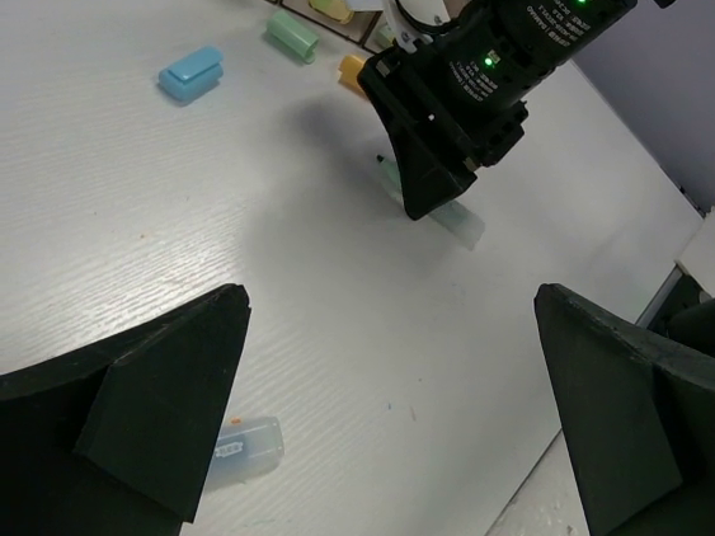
Tell me which of the blue marker seen at (x=191, y=71) and the green marker seen at (x=291, y=36) is more distant from the lens.
Answer:
the green marker
Ignore everything else; how wide is the green marker seen at (x=291, y=36)?
Answer:
0.024 m
What's the overall length of the green marker seen at (x=291, y=36)?
Answer:
0.041 m
